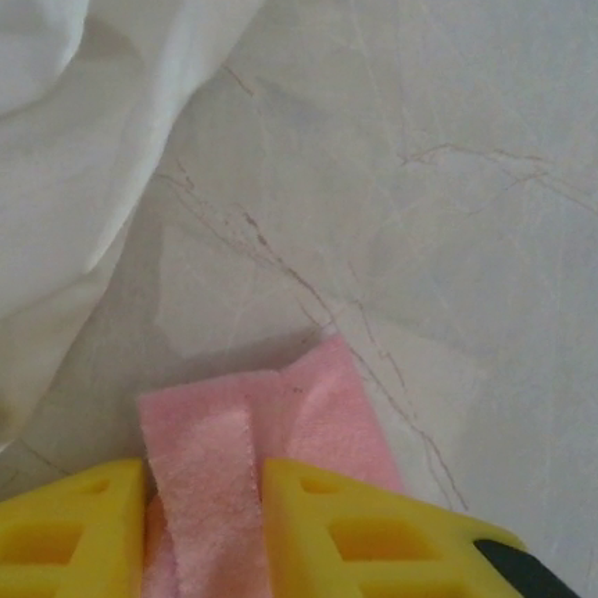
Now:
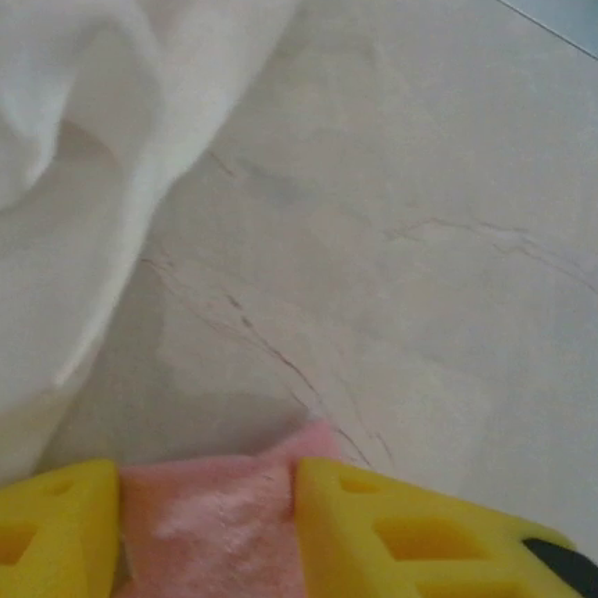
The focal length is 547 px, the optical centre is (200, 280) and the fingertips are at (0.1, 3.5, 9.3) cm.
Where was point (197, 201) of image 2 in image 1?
[215, 118]
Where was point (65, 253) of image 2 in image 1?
[88, 153]
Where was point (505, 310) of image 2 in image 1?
[516, 237]
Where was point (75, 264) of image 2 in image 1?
[98, 164]
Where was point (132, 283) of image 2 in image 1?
[151, 195]
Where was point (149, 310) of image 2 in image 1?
[166, 225]
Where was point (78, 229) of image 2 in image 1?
[101, 129]
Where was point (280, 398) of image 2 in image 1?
[294, 316]
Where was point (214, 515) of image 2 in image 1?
[235, 435]
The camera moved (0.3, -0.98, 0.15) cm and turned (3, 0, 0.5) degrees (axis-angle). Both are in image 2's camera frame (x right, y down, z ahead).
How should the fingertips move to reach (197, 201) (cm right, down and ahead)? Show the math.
Match in image 1: (215, 118)
Lens distortion: small
Corrected for the turn = (215, 118) rotated by (-3, 0, -0.5) degrees = (214, 149)
Shift in y = 149 - 201 = -52 px
Pixels from centre = 149 - 280 = -131 px
Depth = (focal length × move down - pixels from centre × move ahead) / shift = (547 × (-0.98) - (-131) × 0.15) / (-52) = (-536.06 - (-19.65)) / (-52) = -516.41 / (-52) = 9.9 cm
Right of the camera = (x - centre x) × depth / focal length = (197 - 200) × 9.9 / 547 = -0.1 cm
Down from the camera = (y - centre y) × depth / focal length = (201 - 280) × 9.9 / 547 = -1.4 cm
Offset = (right, down, depth) - fingertips = (-0.1, -1.4, 9.9) - (0.1, 3.5, 9.3) = (-0.2, -4.9, 0.6) cm
Between the fingers? no
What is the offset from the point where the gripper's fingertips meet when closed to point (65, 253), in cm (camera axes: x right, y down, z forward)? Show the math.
Match in image 1: (88, 153)
Lens distortion: small
Corrected for the turn = (88, 153) rotated by (-3, 0, -0.5) degrees = (88, 184)
Shift in y = 184 - 253 = -69 px
Pixels from centre = 184 - 280 = -96 px
Depth = (focal length × move down - pixels from centre × move ahead) / shift = (547 × (-0.98) - (-96) × 0.15) / (-69) = (-536.06 - (-14.4)) / (-69) = -521.66 / (-69) = 7.6 cm
Right of the camera = (x - centre x) × depth / focal length = (65 - 200) × 7.6 / 547 = -1.9 cm
Down from the camera = (y - centre y) × depth / focal length = (253 - 280) × 7.6 / 547 = -0.4 cm
Offset = (right, down, depth) - fingertips = (-1.9, -0.4, 7.6) - (0.1, 3.5, 9.3) = (-2.0, -3.9, -1.7) cm
Between the fingers? no
